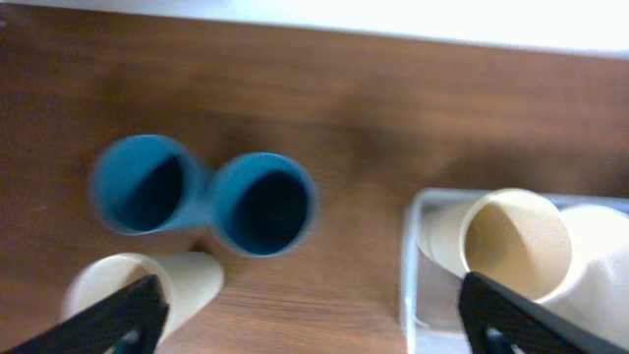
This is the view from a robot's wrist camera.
- What is the depth value of the spot at (304, 134) (millimetres)? Digits only.
= 462
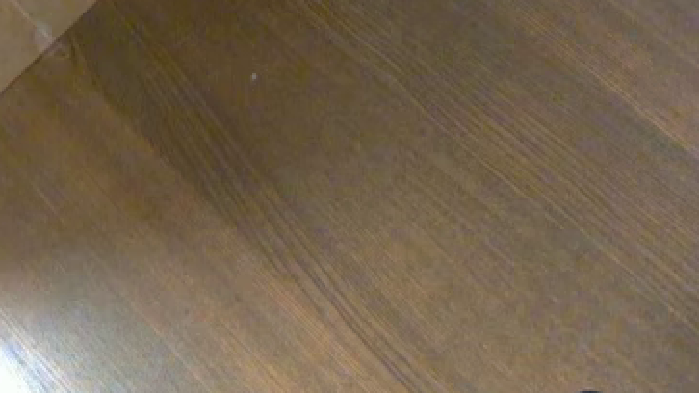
- What is the depth value of the spot at (520, 326) (millimetres)? Digits only.
= 463
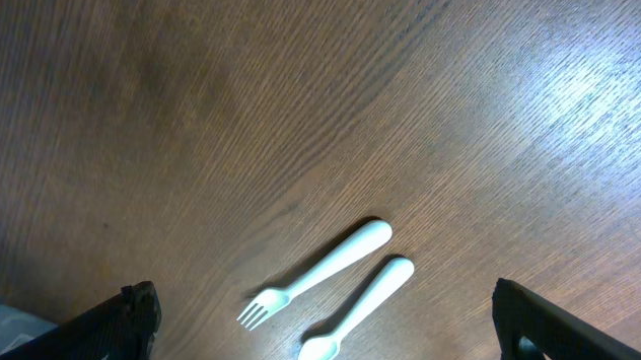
- What is the depth value of the spot at (329, 232) (millimetres)? Digits only.
= 256
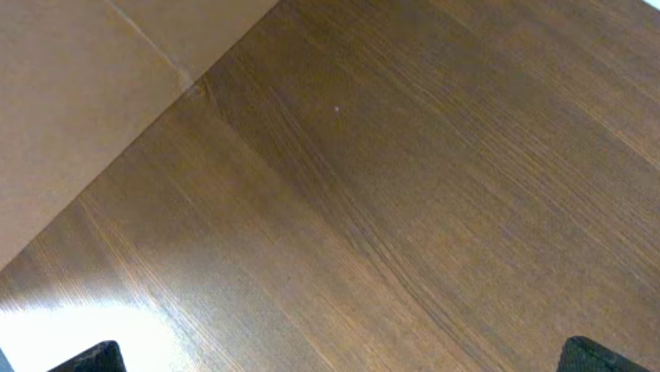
- What is the depth value of the spot at (167, 314) (millimetres)? Digits only.
= 509
